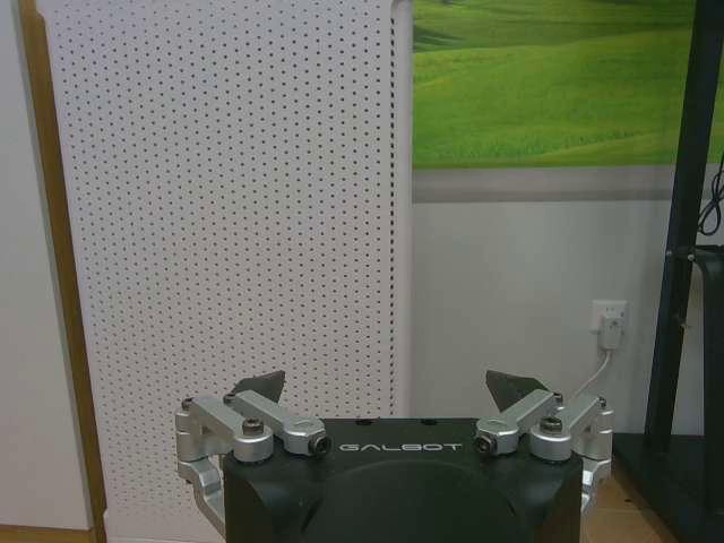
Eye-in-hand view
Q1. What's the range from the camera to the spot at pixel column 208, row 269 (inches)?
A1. The camera is 27.8 in from the spot at pixel column 208, row 269.

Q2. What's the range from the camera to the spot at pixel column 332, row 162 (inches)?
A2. The camera is 25.8 in from the spot at pixel column 332, row 162.

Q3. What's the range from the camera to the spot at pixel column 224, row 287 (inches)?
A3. The camera is 27.9 in from the spot at pixel column 224, row 287.

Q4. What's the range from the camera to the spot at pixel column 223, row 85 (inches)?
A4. The camera is 25.7 in from the spot at pixel column 223, row 85.

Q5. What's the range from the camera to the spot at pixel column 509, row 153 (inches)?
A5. The camera is 43.7 in from the spot at pixel column 509, row 153.

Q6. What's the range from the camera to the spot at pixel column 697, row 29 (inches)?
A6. The camera is 35.8 in from the spot at pixel column 697, row 29.

